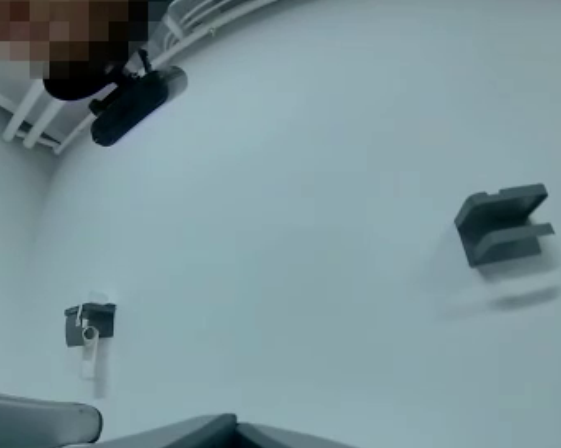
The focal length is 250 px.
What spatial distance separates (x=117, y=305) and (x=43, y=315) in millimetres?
693

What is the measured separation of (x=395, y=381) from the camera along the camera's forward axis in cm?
35.7

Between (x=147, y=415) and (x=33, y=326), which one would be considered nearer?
(x=147, y=415)

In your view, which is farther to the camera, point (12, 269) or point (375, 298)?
point (12, 269)

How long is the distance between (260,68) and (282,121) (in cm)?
36.9

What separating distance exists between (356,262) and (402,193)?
18.1cm

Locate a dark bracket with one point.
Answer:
(504, 228)

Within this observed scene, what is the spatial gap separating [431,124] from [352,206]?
0.302 m

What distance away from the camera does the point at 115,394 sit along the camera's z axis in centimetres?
50.6

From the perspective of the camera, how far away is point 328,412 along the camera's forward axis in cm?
36.0

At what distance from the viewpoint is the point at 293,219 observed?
0.577m

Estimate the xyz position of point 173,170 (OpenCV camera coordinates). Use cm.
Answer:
(-36.4, -20.1, 83.6)

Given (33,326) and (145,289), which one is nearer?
(145,289)

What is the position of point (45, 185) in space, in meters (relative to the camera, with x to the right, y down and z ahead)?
(-1.795, -0.437, 1.479)

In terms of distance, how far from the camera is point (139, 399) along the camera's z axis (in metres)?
0.478

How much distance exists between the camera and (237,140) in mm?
777

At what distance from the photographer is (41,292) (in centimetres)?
92.3

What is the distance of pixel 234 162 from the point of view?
734 mm
